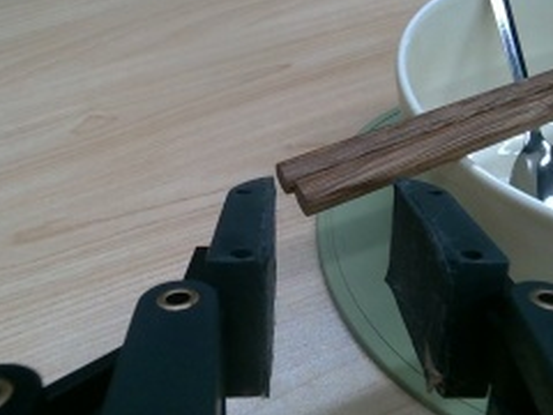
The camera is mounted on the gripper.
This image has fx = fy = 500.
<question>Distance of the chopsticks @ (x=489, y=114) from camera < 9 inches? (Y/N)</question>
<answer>Y.</answer>
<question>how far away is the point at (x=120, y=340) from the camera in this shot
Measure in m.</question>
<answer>0.169 metres.</answer>
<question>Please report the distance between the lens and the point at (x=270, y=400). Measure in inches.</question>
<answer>6.0 inches.</answer>
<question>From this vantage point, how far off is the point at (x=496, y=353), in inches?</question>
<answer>2.9 inches.</answer>
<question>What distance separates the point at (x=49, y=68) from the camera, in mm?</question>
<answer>274 millimetres.</answer>
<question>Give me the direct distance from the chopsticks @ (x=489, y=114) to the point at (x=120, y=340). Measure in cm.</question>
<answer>13.4 centimetres.</answer>
